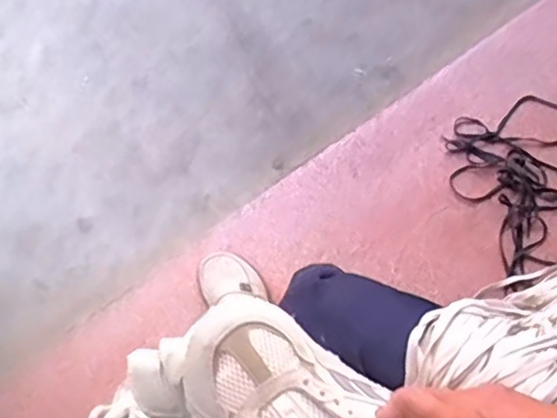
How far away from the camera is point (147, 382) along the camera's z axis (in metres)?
0.635

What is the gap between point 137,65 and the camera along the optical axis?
1.173 m

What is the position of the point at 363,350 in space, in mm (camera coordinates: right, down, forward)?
(66, 111, 475)

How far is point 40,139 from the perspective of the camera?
112.9 centimetres

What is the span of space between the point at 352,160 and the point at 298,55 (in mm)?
244

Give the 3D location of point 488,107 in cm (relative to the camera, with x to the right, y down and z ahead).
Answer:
(35.6, -17.2, 103.1)

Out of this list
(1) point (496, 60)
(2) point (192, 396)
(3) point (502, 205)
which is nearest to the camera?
(2) point (192, 396)

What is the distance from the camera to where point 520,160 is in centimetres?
98.4

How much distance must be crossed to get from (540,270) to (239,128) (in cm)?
54.4

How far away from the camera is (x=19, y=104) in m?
1.167

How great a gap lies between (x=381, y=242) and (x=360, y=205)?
0.229ft

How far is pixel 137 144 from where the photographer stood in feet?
3.620

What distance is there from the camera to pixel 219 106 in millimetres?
1110

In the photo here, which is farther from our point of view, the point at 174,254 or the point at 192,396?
the point at 174,254

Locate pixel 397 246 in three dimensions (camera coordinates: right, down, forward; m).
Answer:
(0.188, 0.059, 0.960)

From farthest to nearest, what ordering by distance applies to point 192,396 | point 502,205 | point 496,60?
point 496,60, point 502,205, point 192,396

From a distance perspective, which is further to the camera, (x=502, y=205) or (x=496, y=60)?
(x=496, y=60)

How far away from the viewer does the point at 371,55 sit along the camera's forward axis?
1.121 metres

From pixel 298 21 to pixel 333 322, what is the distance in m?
0.800

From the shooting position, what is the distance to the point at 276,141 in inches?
41.90

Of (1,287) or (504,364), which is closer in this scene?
(504,364)

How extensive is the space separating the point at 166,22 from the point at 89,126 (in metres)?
0.239

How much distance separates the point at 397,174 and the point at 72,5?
68.7 centimetres
